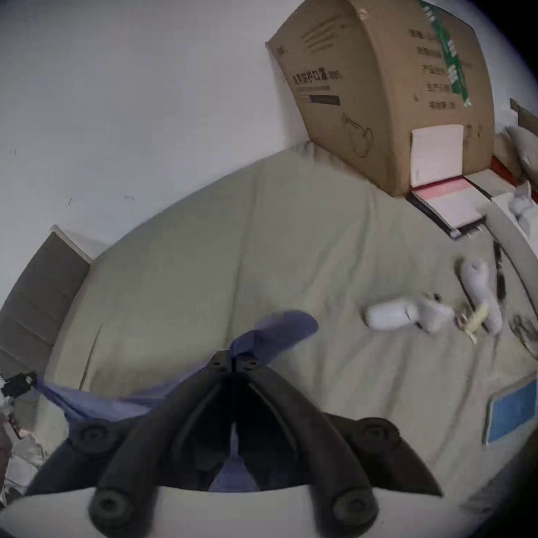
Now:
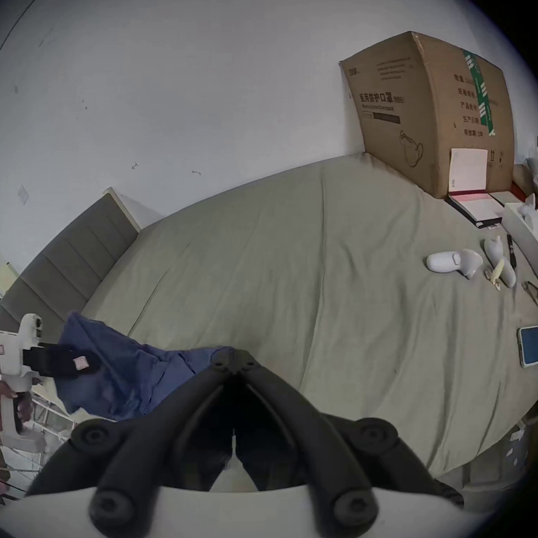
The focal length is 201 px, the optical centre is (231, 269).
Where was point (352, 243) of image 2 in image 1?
[268, 291]
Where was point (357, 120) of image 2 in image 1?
[296, 107]
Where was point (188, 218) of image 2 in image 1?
[127, 249]
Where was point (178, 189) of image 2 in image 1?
[116, 216]
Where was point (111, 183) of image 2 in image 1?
[54, 220]
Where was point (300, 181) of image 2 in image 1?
[230, 193]
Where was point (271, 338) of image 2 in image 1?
hidden
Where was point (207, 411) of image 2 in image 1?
on the gripper
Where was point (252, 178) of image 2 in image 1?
[187, 193]
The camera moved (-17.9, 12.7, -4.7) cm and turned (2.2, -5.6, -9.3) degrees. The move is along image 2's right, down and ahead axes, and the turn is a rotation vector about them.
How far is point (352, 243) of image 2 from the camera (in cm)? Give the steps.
Same point in image 1: (268, 291)
Lens distortion: too large to triangulate
Estimated depth ≈ 40.4 cm
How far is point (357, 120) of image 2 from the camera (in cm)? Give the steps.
Same point in image 1: (296, 107)
Lens distortion: too large to triangulate
Estimated depth ≈ 69.7 cm
